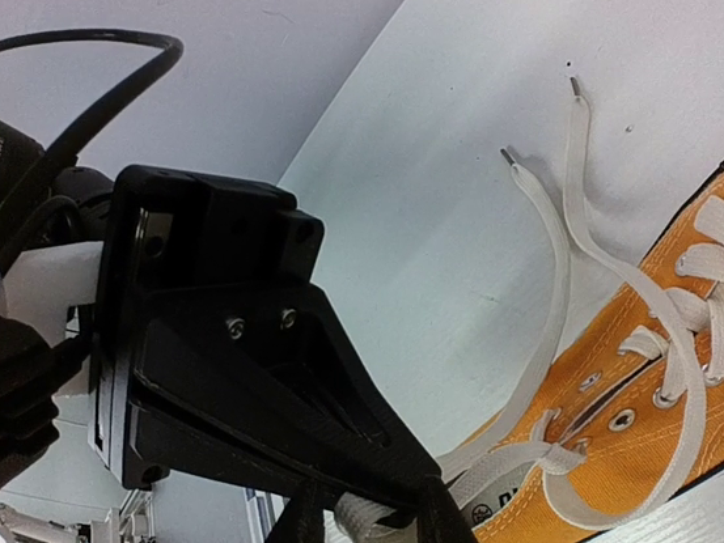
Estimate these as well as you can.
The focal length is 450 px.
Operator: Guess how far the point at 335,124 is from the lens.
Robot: The point at 335,124 sits about 18.8 in away.
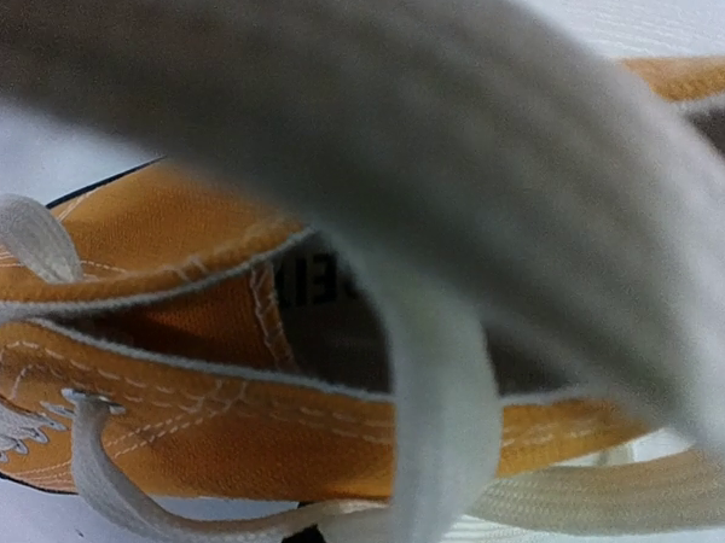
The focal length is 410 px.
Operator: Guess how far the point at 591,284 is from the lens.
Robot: The point at 591,284 sits about 2.8 in away.
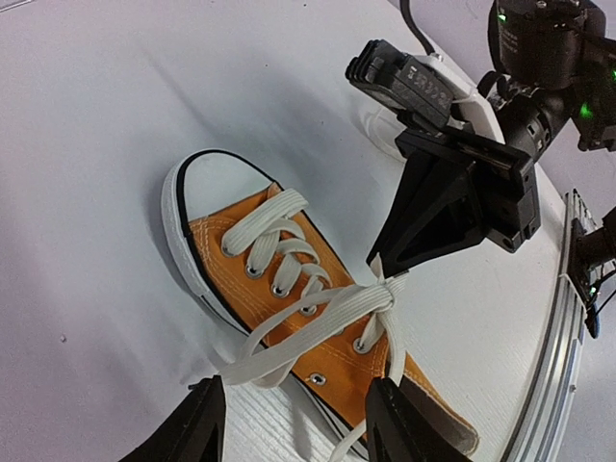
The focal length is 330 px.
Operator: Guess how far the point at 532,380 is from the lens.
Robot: The point at 532,380 sits about 11.1 in away.
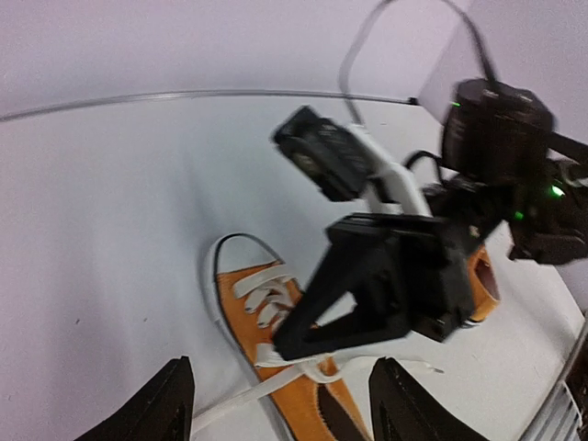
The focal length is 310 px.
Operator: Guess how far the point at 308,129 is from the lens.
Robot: The point at 308,129 sits about 5.8 in away.
